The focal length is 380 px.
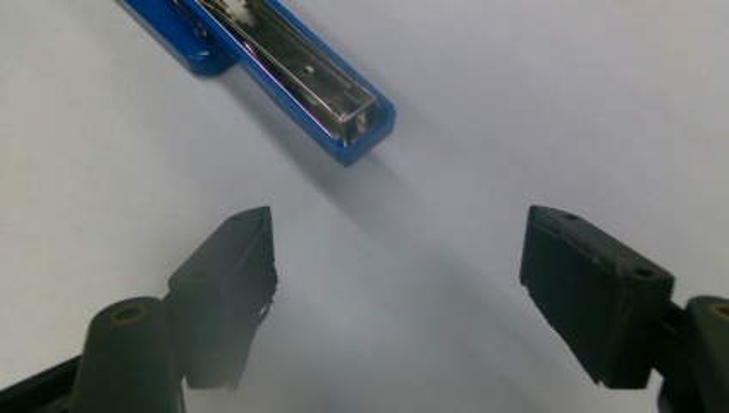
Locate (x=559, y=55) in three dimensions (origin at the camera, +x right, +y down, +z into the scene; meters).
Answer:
(0.087, -0.067, 0.165)

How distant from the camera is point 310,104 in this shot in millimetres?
118

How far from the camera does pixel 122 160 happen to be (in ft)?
0.493

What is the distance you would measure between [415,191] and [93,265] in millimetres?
123

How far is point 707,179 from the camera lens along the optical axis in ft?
0.475

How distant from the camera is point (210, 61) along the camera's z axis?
156mm

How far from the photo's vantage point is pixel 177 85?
0.531 ft

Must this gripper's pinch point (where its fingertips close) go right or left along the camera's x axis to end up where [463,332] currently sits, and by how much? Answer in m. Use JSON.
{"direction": "right", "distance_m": 0.025}

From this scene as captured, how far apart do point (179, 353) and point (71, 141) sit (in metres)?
0.134

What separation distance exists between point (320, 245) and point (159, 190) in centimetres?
6.8

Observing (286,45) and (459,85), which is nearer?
(286,45)

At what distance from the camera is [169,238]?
0.458 ft

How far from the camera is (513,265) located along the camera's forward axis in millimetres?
136

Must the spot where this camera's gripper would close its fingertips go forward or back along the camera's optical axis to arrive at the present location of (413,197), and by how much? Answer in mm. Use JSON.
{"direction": "forward", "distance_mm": 32}

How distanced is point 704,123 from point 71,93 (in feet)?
0.877

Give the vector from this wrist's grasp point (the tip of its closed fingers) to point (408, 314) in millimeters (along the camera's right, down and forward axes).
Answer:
(7, 31, 18)

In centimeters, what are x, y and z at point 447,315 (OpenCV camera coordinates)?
(2.9, 3.8, 13.0)

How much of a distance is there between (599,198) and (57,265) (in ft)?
0.673

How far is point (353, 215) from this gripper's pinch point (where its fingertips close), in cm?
3.2

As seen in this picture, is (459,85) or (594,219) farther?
(459,85)

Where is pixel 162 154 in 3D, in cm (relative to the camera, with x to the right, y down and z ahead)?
(-8.2, -2.1, 15.1)

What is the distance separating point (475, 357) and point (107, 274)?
0.134 meters

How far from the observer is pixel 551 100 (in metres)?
0.158

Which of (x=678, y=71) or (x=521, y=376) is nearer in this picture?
(x=521, y=376)

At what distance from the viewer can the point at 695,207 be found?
14.1 centimetres
